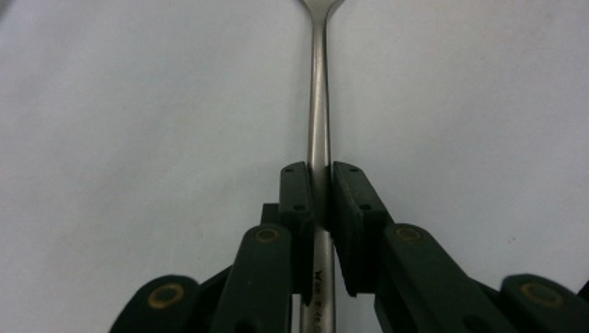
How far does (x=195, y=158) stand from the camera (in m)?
0.115

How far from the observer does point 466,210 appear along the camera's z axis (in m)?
0.118

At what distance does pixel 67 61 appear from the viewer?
0.112m

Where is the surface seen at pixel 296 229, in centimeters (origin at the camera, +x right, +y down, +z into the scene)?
(0.1, 1.5, 7.2)

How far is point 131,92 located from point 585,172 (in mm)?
179

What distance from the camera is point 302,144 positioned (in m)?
0.114

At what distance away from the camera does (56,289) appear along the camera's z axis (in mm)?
117

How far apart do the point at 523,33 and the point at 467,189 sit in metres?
0.063

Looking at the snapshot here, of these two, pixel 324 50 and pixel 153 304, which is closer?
pixel 153 304

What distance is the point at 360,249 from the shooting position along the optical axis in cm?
7.2

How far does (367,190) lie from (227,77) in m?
0.069

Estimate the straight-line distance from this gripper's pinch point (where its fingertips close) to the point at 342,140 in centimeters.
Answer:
2.0

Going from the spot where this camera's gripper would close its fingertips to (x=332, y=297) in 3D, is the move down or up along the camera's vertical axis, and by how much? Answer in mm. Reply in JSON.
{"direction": "down", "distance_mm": 33}

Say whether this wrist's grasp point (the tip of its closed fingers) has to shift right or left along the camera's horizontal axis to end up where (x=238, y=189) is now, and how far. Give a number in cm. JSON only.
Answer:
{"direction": "left", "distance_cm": 3.1}

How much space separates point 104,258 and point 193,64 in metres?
0.083

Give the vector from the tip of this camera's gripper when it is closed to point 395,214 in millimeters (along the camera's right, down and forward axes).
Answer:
(30, 11, 4)

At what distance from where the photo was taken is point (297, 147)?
0.373ft

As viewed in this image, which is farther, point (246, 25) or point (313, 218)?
point (246, 25)

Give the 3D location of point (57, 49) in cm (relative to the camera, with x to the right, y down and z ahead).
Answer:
(-8.9, -4.4, 11.2)

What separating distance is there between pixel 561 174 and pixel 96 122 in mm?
182

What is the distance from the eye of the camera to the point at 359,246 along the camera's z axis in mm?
72

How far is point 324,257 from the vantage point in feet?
0.311

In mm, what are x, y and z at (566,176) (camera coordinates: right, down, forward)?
(107, 4, 118)

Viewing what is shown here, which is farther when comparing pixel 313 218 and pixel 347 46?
pixel 347 46

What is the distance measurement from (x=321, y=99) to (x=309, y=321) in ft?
0.242
